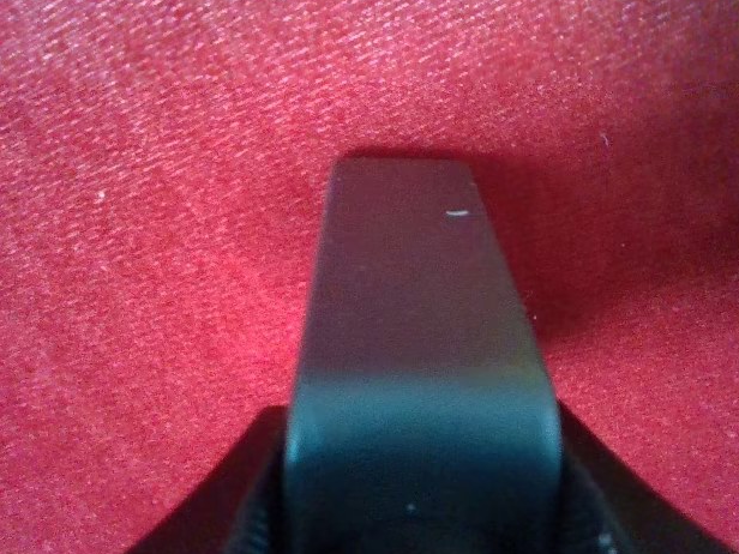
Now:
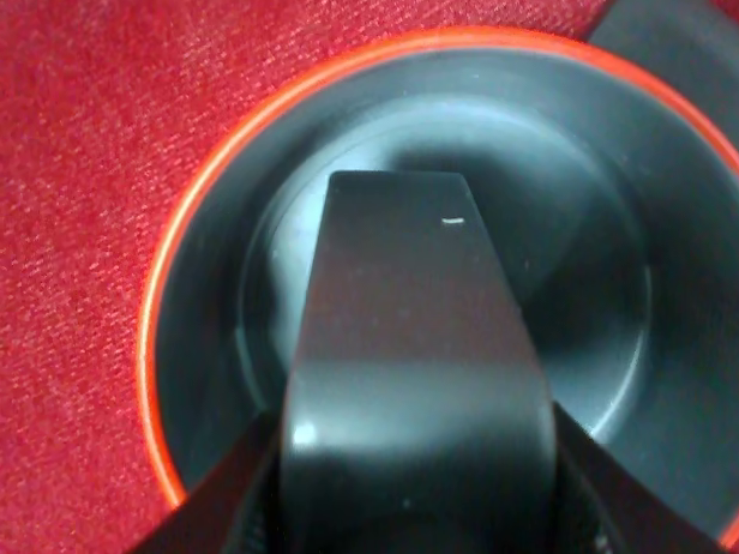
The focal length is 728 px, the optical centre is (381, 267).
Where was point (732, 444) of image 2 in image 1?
out of view
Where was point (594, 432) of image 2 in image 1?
out of view
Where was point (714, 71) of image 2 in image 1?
out of view
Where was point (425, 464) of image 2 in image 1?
moved
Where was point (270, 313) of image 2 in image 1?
out of view
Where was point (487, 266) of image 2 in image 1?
moved
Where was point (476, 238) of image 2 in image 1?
moved
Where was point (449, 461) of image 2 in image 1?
moved
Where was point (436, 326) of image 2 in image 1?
moved
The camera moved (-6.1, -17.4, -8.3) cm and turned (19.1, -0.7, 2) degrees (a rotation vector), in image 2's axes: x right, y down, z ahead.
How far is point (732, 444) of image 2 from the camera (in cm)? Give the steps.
Same point in image 1: out of view, so can't triangulate
Estimated depth ≈ 17.5 cm
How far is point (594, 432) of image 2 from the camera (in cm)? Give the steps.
Same point in image 1: out of view, so can't triangulate
Estimated depth ≈ 23.2 cm
